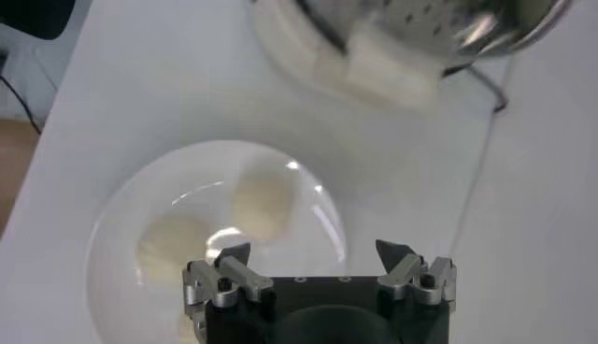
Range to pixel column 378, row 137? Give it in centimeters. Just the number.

45.9

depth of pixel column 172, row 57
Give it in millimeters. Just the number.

368

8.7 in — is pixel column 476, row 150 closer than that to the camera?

Nope

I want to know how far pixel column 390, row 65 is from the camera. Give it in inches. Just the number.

9.0

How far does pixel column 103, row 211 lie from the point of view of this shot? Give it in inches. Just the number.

13.0

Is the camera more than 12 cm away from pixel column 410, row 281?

Yep

